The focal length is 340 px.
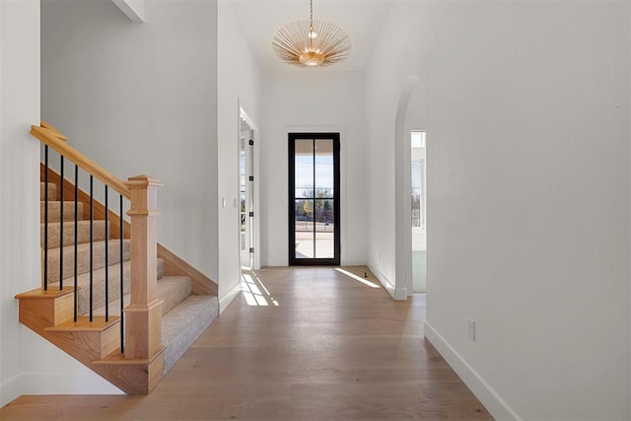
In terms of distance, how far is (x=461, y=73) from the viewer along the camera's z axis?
2.04 meters

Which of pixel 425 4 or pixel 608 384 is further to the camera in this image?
pixel 425 4

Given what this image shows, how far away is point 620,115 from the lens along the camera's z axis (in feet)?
3.26

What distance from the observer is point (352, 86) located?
19.5ft

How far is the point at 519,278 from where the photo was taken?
1497 mm

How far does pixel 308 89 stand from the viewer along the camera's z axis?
593cm

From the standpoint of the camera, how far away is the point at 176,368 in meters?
2.24

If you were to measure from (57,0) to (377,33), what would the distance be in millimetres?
3600

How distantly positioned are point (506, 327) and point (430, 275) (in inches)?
40.5

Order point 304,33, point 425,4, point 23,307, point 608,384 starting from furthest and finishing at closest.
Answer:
1. point 304,33
2. point 425,4
3. point 23,307
4. point 608,384

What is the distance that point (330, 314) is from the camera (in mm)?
3330

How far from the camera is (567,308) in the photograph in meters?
1.22

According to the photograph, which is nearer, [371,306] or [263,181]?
[371,306]

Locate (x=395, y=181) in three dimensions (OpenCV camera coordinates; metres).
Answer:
(0.88, -0.31, 3.78)

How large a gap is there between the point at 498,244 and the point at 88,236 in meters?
3.12

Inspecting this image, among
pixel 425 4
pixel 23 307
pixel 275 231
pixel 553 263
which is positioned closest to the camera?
pixel 553 263

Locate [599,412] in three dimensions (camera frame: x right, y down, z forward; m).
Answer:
(0.90, 0.64, 1.08)

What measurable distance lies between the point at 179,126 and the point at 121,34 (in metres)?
1.09

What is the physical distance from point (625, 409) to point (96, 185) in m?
3.98

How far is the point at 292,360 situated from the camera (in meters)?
2.35

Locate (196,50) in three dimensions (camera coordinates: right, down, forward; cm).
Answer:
(-115, -154, 332)

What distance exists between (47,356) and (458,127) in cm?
273

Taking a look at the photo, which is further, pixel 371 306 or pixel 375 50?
pixel 375 50
